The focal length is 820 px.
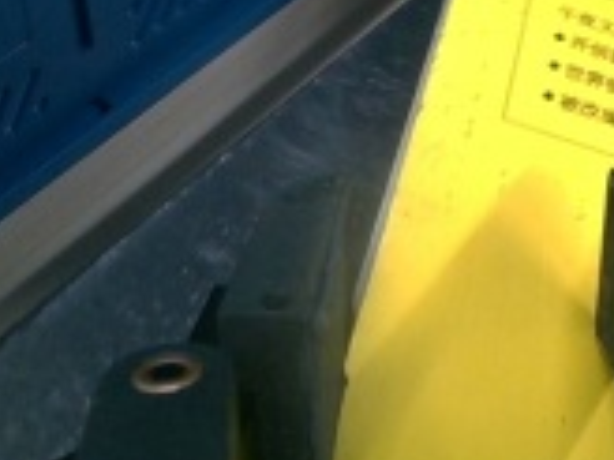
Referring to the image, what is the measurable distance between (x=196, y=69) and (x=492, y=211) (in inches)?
4.13

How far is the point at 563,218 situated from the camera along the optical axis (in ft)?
0.32

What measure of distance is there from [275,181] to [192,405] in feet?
0.22

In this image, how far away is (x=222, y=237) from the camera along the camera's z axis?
12.5 cm

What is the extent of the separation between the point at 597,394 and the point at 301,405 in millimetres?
37

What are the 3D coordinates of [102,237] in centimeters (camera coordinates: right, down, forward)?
(-3.9, 0.1, 16.4)

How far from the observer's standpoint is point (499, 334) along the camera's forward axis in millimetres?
90

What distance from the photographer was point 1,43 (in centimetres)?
13.7

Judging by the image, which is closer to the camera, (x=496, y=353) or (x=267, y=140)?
(x=496, y=353)

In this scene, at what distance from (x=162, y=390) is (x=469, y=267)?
1.58 inches

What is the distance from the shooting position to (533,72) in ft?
0.38

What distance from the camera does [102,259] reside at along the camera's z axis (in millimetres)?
121

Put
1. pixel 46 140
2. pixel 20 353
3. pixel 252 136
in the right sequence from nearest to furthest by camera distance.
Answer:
pixel 20 353 → pixel 252 136 → pixel 46 140

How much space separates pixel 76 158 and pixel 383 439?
10.8 centimetres

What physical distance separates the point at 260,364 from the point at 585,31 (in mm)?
83

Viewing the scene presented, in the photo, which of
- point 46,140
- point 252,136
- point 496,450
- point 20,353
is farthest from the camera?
point 46,140

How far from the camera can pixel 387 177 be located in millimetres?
133

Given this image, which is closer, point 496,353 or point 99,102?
point 496,353

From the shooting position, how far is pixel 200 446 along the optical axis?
62 mm

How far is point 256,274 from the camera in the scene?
0.08 meters

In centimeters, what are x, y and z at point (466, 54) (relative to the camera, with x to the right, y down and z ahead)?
(2.3, -2.5, 11.3)

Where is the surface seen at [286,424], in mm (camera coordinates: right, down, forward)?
(-2, 17, 74)
